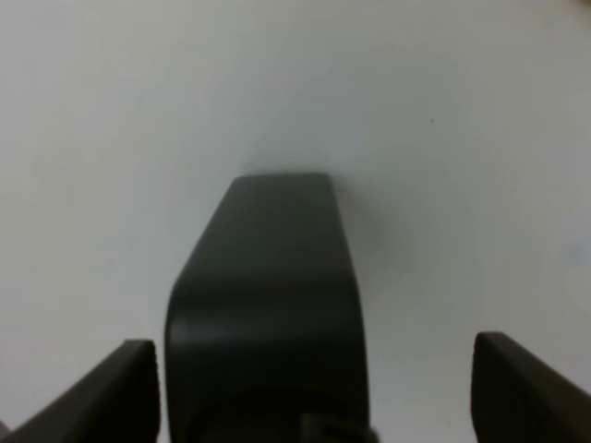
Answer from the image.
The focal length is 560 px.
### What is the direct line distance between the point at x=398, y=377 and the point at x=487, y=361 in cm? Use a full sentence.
distance from the point at x=398, y=377 to the point at x=487, y=361 is roughly 13.5 centimeters

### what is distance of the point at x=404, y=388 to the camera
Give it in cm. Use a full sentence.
The estimated depth of the point at x=404, y=388 from the camera is 24.3 centimeters.

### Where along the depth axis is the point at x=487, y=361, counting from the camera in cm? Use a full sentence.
The z-distance from the camera to the point at x=487, y=361 is 11.2 centimeters.

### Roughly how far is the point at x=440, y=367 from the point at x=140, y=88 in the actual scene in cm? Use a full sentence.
The point at x=140, y=88 lies at a distance from the point at x=440, y=367 of about 16.4 centimeters.

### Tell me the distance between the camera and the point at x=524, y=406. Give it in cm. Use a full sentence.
The point at x=524, y=406 has a depth from the camera of 9.8 centimeters.

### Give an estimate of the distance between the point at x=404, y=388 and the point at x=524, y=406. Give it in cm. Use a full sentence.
Between the point at x=404, y=388 and the point at x=524, y=406, the distance is 15.1 centimeters.

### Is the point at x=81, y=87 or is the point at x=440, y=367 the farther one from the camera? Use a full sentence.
Between the point at x=81, y=87 and the point at x=440, y=367, the greater distance from the camera belongs to the point at x=440, y=367.

